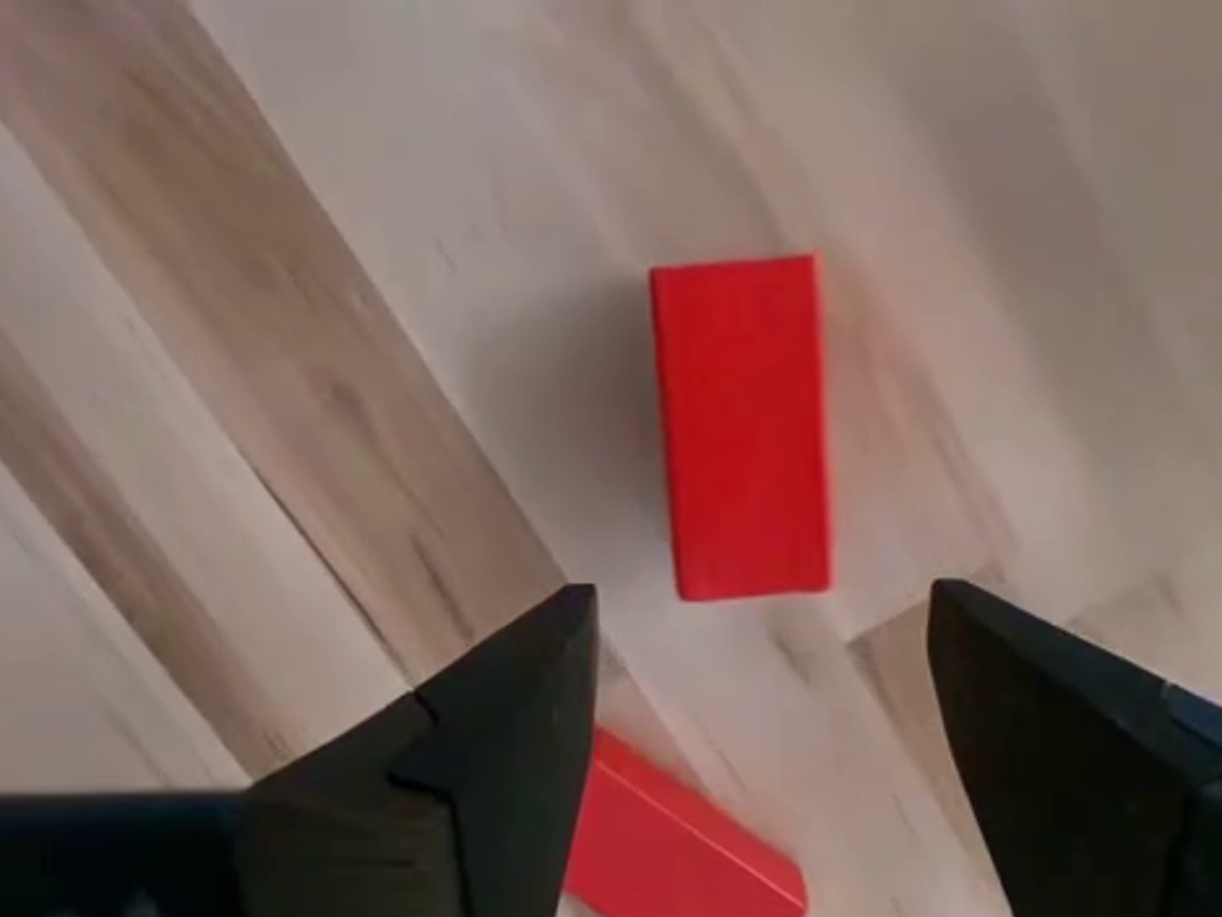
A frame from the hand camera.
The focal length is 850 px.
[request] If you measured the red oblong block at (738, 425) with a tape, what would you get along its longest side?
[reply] 5.9 centimeters
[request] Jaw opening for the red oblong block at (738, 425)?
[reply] 2.8 centimeters
